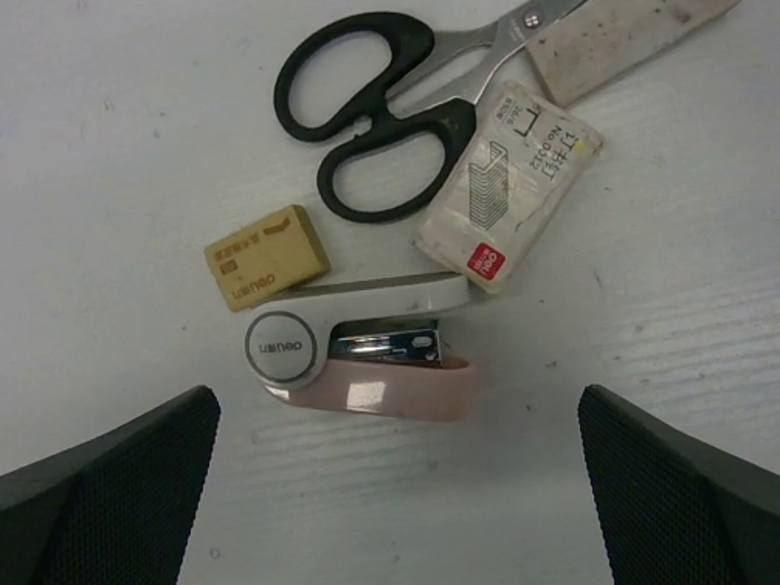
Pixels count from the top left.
Looking at the image, is the dirty grey eraser at (x=631, y=22) situated on the gripper's left or right?
right
In 3D, how far are the fingertips from the pink stapler at (x=360, y=363)?
28mm
What advance is still needed to bring the fingertips level with the tan eraser at (x=267, y=258)?
55mm
How far across, left or right, is the tan eraser at (x=267, y=258) from the jaws?
left: 38mm
Tell me how much farther the gripper must advance to line up with the dirty grey eraser at (x=631, y=22).
87mm
